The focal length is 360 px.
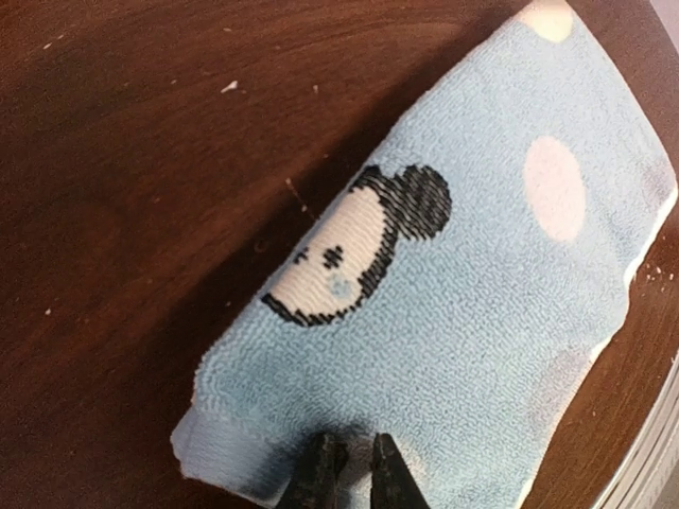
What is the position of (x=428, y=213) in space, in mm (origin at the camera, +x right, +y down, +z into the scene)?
(24, -15, 104)

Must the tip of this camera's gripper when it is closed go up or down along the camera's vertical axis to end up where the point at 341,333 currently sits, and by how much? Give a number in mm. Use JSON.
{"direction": "up", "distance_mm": 35}

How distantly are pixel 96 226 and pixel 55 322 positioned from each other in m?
0.030

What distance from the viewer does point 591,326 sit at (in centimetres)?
13.0

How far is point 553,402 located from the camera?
0.400 ft

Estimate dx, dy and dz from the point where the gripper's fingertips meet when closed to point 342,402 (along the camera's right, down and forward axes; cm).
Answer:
(-0.3, -1.6, -0.2)

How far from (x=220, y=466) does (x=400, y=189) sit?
0.091m

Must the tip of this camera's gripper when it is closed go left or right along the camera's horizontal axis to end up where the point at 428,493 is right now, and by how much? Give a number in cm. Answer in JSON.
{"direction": "right", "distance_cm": 2.6}

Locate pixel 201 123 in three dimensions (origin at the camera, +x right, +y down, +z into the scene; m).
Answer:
(-0.043, -0.041, 0.093)

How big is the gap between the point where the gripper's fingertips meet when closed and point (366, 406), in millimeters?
14

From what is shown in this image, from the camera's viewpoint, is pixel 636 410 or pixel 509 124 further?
pixel 636 410

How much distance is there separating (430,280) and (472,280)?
17mm

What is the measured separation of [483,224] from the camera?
0.113 meters

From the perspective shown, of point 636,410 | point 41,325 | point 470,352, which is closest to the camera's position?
point 41,325

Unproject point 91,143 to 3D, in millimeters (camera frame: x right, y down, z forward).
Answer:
(-74, -35, 81)

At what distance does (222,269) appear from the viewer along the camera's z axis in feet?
0.307

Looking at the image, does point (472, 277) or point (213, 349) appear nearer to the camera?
point (213, 349)

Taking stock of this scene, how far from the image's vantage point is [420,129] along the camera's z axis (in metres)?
0.106

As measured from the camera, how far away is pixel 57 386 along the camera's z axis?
0.074 metres

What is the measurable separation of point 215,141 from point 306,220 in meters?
0.035

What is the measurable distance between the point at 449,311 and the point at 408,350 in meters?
0.018

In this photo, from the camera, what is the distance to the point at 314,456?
78 millimetres

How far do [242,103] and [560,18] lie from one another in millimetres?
169

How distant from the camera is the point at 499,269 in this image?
11.3 cm

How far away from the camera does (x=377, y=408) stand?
9.5 centimetres

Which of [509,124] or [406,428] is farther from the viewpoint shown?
[509,124]

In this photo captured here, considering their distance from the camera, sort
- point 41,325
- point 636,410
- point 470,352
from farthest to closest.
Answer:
point 636,410 → point 470,352 → point 41,325
